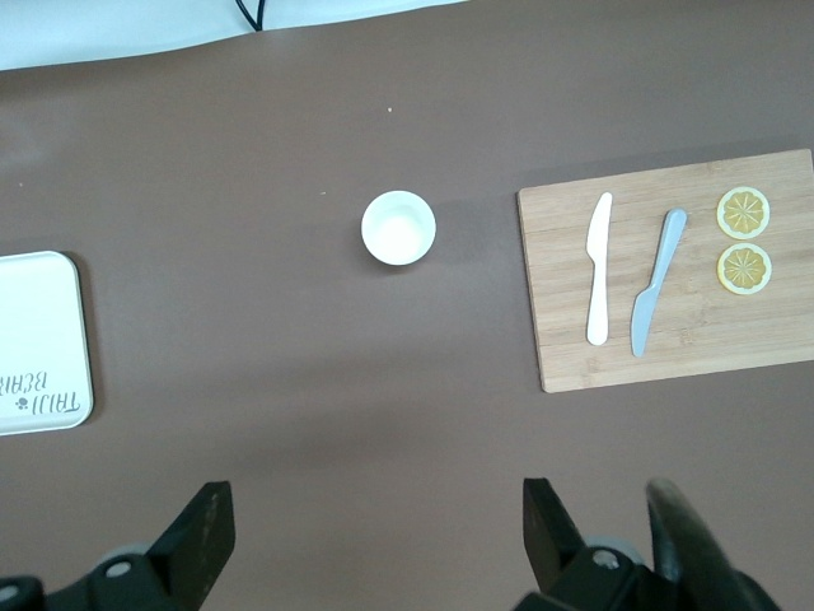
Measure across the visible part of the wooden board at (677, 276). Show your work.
Real size ≈ 23.6 cm
Edge pixels: (663, 170), (690, 374)
Apparent size = sqrt((690 - 663)^2 + (374 - 170)^2) = 206 px
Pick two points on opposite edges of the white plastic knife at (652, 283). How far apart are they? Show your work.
Real size ≈ 16.7 cm
Edge pixels: (632, 349), (677, 209)
Apparent size = sqrt((677 - 632)^2 + (349 - 209)^2) = 147 px
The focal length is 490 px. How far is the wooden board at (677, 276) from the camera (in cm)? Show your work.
Depth = focal length * real size / apparent size = 490 * 23.6 / 206 = 56.1 cm
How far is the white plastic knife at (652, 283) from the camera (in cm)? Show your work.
Depth = focal length * real size / apparent size = 490 * 16.7 / 147 = 55.7 cm
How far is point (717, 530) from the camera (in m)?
0.572
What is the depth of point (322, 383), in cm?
59.5
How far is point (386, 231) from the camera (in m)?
0.569
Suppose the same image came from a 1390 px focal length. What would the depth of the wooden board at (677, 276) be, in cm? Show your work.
Depth = focal length * real size / apparent size = 1390 * 23.6 / 206 = 159.2 cm
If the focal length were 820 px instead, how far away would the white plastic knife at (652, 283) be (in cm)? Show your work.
Depth = focal length * real size / apparent size = 820 * 16.7 / 147 = 93.2 cm
